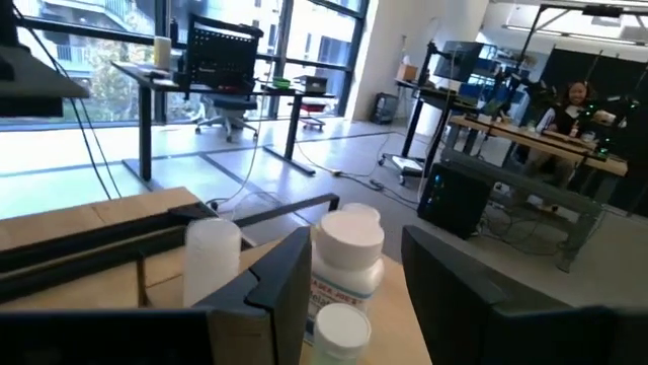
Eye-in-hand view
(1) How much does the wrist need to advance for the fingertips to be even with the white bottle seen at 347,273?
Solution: Something like 61 millimeters.
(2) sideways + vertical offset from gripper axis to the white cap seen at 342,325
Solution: To line the gripper up with the white cap seen at 342,325 in its own frame, it should move 5 millimeters left and 61 millimeters down.
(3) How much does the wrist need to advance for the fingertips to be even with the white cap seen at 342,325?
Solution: Something like 24 millimeters.
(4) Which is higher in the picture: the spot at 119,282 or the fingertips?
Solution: In the picture, the fingertips appear higher than the spot at 119,282.
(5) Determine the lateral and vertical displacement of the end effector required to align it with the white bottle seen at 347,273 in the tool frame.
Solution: Move 1 millimeter to the left and 58 millimeters down.
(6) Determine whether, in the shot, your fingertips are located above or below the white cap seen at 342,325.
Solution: In the shot, the fingertips are above the white cap seen at 342,325.
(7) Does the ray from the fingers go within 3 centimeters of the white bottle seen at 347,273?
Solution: No.
